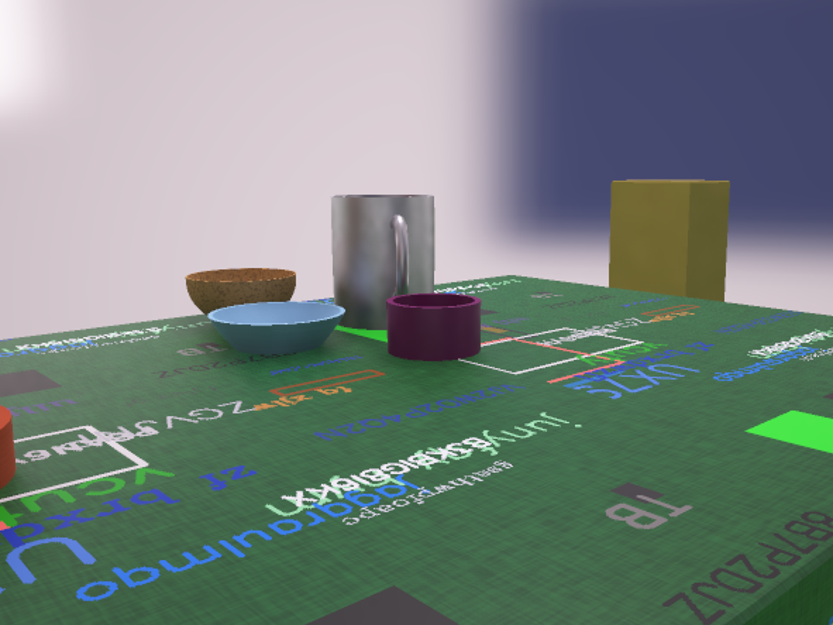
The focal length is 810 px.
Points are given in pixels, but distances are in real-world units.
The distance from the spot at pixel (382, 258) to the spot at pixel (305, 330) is 11.0 cm.
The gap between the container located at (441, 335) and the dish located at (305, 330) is 3.4 cm.
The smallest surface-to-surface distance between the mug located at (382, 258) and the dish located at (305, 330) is 2.8 cm.
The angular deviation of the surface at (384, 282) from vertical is 1 degree.
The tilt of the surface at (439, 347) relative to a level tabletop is 89 degrees.
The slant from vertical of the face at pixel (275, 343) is 38 degrees.
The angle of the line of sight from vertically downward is 80 degrees.
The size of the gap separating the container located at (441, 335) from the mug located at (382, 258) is 2.3 cm.
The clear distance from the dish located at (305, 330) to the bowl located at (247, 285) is 1.4 cm.
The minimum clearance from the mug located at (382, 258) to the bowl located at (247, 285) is 3.2 cm.
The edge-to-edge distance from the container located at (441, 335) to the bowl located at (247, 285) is 12.3 cm.
